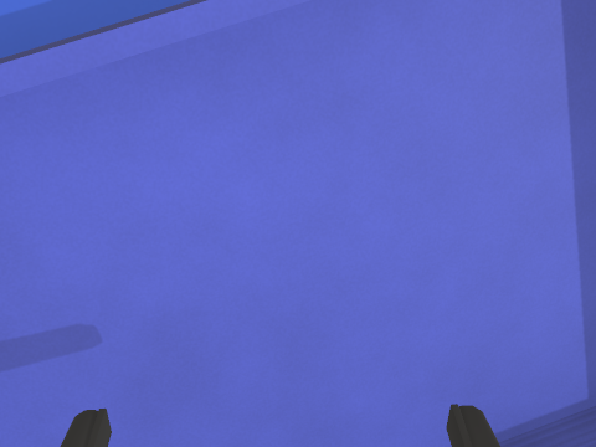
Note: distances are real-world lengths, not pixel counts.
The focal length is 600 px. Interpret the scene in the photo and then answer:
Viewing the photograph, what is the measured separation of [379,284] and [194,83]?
2.90 inches

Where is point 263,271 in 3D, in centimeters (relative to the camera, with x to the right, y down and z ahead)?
(-0.9, 1.2, 15.6)

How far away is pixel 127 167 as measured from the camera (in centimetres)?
13.8

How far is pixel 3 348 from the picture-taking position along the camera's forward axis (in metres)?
0.147

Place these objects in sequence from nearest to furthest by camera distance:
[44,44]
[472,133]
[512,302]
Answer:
[44,44] → [472,133] → [512,302]

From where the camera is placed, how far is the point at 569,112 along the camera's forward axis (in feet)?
0.523

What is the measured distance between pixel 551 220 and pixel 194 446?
121 millimetres

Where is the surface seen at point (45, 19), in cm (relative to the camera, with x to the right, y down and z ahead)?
(-5.4, -4.3, 12.5)

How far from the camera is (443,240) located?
0.165 m

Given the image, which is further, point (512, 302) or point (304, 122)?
point (512, 302)

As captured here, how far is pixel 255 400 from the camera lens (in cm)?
17.1

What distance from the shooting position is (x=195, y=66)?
0.133 m

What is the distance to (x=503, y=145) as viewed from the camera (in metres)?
0.159

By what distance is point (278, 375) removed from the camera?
169mm

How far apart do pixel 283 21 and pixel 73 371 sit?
0.102m

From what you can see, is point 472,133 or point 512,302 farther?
point 512,302

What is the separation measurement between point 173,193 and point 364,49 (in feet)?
0.186
